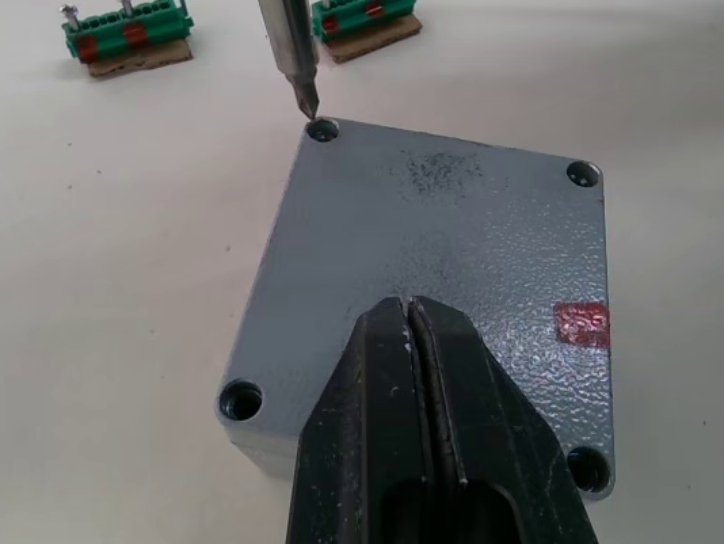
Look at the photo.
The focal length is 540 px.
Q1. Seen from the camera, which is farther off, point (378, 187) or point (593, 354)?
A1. Point (378, 187).

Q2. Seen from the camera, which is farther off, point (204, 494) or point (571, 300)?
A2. Point (204, 494).

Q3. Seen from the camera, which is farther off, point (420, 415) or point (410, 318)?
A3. Point (410, 318).

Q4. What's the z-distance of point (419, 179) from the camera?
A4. ~125 mm.

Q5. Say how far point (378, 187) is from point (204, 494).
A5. ~92 mm.

